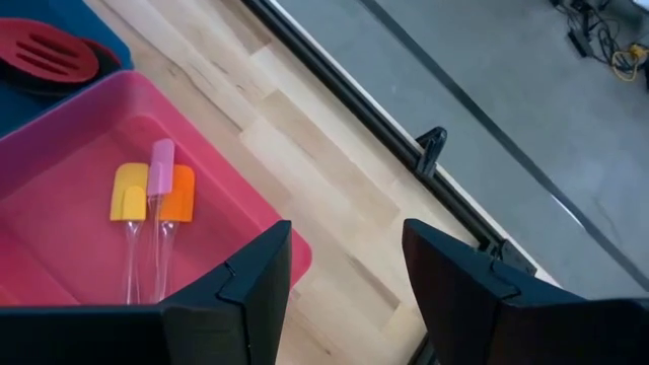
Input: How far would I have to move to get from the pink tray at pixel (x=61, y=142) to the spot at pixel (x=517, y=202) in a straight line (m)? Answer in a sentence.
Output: As the crow flies, the pink tray at pixel (x=61, y=142) to the spot at pixel (x=517, y=202) is 1.77 m.
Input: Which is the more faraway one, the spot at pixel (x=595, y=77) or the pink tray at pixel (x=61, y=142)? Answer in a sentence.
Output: In this photo, of the spot at pixel (x=595, y=77) and the pink tray at pixel (x=61, y=142), the more distant one is the spot at pixel (x=595, y=77).
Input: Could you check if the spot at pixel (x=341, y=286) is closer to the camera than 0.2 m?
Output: No.
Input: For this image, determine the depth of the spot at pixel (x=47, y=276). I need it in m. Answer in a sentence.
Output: The range from the camera to the spot at pixel (x=47, y=276) is 0.30 m.
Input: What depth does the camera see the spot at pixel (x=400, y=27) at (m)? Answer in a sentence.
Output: The camera's distance to the spot at pixel (x=400, y=27) comes out to 1.70 m.
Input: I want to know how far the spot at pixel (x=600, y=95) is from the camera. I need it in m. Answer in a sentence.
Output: The distance from the camera to the spot at pixel (x=600, y=95) is 2.05 m.
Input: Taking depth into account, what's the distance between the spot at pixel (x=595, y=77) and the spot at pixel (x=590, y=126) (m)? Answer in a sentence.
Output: The spot at pixel (x=590, y=126) lies at a distance from the spot at pixel (x=595, y=77) of about 0.40 m.
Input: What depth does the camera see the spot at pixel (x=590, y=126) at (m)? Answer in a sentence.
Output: The camera is separated from the spot at pixel (x=590, y=126) by 1.94 m.
